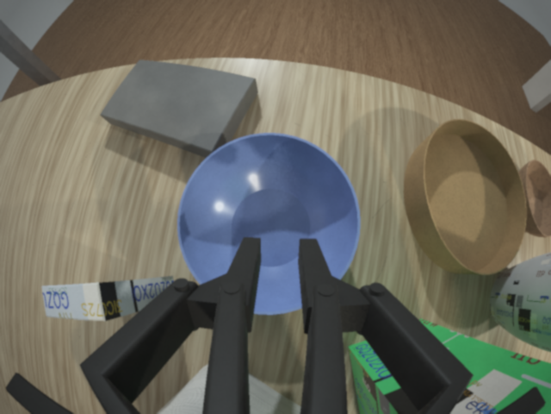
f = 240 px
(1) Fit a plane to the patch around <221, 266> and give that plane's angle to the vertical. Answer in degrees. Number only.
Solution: 41
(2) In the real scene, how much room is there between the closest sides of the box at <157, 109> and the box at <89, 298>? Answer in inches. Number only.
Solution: 3.6
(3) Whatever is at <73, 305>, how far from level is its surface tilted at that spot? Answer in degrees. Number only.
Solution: 0
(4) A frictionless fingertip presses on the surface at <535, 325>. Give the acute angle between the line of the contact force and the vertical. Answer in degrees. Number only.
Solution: 86
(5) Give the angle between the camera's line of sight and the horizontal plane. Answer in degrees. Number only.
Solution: 78
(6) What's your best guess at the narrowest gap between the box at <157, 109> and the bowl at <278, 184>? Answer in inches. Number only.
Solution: 0.7
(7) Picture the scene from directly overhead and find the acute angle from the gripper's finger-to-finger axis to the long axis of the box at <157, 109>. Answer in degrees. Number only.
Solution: 22
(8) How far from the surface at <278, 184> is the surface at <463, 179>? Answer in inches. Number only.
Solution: 6.2
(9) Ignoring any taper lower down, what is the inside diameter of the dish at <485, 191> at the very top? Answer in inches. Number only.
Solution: 4.7
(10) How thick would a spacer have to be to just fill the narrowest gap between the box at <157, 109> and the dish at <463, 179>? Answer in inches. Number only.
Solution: 5.3
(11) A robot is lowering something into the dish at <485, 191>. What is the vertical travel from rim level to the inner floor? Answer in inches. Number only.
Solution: 1.0
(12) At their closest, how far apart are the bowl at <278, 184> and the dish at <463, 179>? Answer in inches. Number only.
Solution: 2.0
